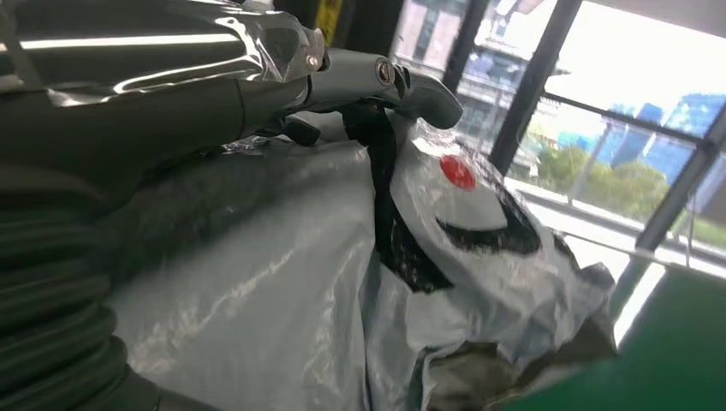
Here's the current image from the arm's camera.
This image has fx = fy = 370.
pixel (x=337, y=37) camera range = 39.4 cm
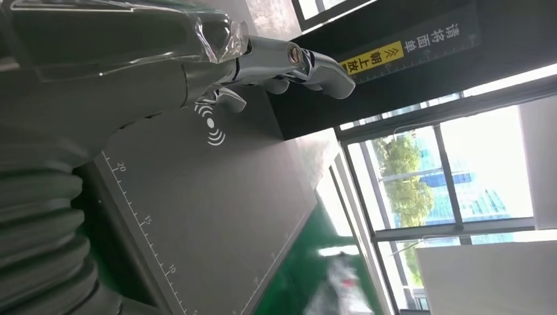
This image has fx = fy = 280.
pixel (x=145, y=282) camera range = 22.0 cm
